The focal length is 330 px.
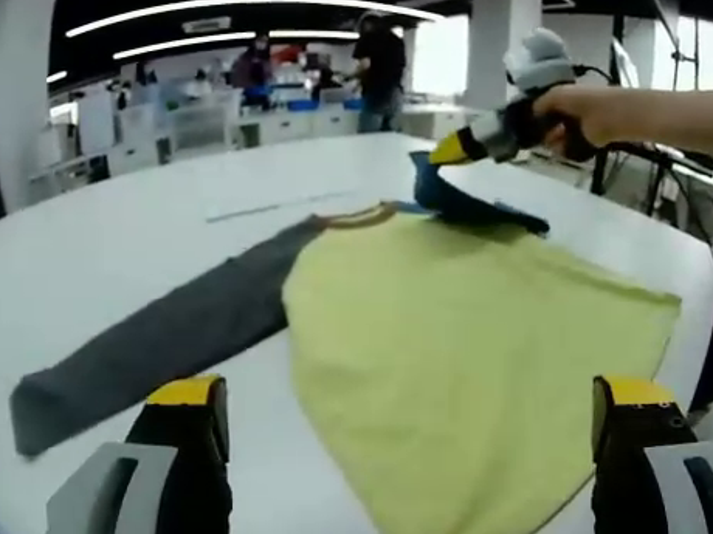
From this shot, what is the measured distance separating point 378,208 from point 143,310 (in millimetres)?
356

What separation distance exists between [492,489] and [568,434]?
6.7cm

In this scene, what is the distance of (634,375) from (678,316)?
13.4 cm

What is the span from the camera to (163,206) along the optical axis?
55.6 cm

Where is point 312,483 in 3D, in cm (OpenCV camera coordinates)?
(-3.0, 12.3, 15.8)

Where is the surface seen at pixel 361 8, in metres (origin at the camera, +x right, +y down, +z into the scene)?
(-0.106, -4.656, 4.643)

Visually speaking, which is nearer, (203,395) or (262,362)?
(203,395)

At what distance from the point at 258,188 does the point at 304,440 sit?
0.531 meters

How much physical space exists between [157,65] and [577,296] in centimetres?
688.7

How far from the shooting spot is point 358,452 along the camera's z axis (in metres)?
0.174

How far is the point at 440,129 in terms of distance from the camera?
9.375 feet

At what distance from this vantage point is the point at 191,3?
311.5cm

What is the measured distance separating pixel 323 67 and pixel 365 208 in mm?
5187

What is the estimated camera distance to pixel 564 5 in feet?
9.879

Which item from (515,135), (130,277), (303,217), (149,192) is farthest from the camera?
(149,192)

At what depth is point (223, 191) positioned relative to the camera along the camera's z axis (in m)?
0.610

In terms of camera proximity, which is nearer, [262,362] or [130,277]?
[262,362]

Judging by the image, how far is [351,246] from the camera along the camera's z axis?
1.252 feet

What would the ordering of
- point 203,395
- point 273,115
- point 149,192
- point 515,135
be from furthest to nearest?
1. point 273,115
2. point 149,192
3. point 515,135
4. point 203,395

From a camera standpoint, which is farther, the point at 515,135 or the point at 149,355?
the point at 515,135

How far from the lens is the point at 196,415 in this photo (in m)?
0.080

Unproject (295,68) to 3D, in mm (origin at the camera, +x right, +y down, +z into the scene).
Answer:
(-1171, -3323, 4839)

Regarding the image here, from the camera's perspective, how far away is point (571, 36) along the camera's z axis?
3.201 meters
